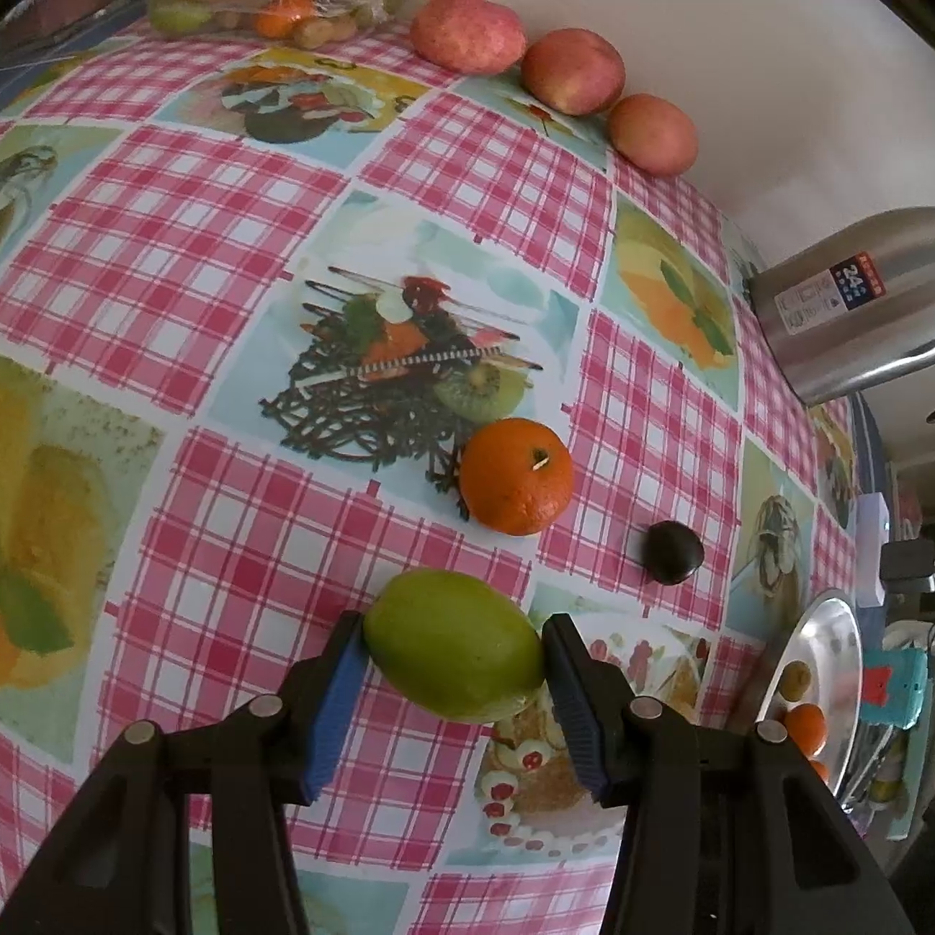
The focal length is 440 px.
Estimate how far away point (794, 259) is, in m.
0.236
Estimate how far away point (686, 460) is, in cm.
19.6
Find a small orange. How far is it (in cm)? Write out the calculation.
Position in the image: (516, 468)
Opposite edges: (516, 418), (516, 535)
Apparent span = 535 - 418 = 117 px
Physical span: about 3.6 cm
Distance = focal length * physical span / apparent span = 440 * 3.6 / 117 = 13.5 cm
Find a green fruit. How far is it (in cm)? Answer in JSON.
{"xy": [448, 640], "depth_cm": 10.1}
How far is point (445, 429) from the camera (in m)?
0.150
